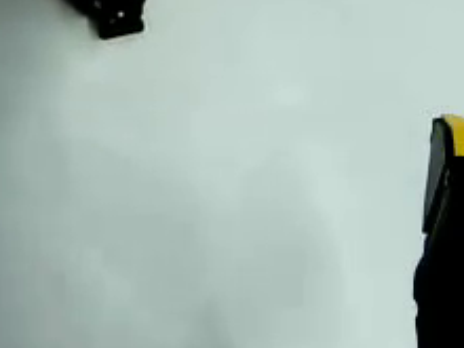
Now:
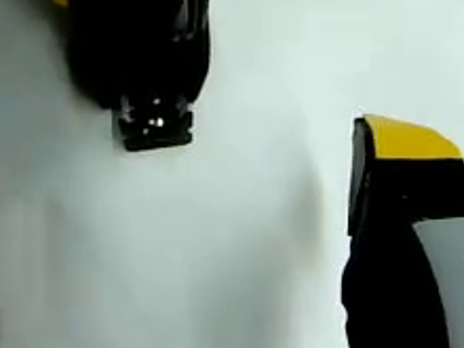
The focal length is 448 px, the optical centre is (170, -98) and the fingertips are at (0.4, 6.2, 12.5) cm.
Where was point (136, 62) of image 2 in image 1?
out of view
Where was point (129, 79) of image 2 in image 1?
out of view
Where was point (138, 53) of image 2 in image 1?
out of view
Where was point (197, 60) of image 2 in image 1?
out of view
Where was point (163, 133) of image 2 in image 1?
[124, 23]
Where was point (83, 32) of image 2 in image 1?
out of view
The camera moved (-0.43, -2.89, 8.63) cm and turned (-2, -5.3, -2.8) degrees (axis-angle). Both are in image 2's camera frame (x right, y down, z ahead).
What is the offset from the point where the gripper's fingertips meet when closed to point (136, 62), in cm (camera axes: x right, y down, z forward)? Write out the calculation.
Same point in image 1: out of view, so can't triangulate
Estimated depth ≈ 14.1 cm
Right of the camera ≈ -1.1 cm
Down from the camera ≈ 5.3 cm
From the fingertips = (right, down, depth) - fingertips = (-1.1, 5.3, 14.1) - (0.4, 6.2, 12.5) = (-1.5, -0.9, 1.6) cm
Would the fingertips close on that exact spot? no
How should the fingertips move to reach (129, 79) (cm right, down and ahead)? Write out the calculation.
Same point in image 1: out of view, so can't triangulate
Estimated depth ≈ 14.4 cm
Right of the camera ≈ -1.4 cm
Down from the camera ≈ 6.0 cm
From the fingertips = (right, down, depth) - fingertips = (-1.4, 6.0, 14.4) - (0.4, 6.2, 12.5) = (-1.8, -0.2, 1.9) cm
Would the fingertips close on that exact spot? no
